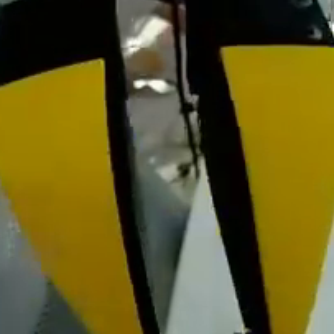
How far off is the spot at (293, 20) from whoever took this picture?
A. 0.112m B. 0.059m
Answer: B. 0.059m
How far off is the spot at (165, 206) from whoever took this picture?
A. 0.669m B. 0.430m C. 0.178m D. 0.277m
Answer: D. 0.277m
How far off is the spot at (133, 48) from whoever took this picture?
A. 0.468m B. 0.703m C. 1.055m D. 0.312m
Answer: C. 1.055m
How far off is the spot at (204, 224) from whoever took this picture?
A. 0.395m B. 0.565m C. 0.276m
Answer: C. 0.276m
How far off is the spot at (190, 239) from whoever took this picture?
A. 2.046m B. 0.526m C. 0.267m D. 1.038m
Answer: C. 0.267m
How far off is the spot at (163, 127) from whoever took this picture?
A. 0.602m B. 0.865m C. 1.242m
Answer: B. 0.865m
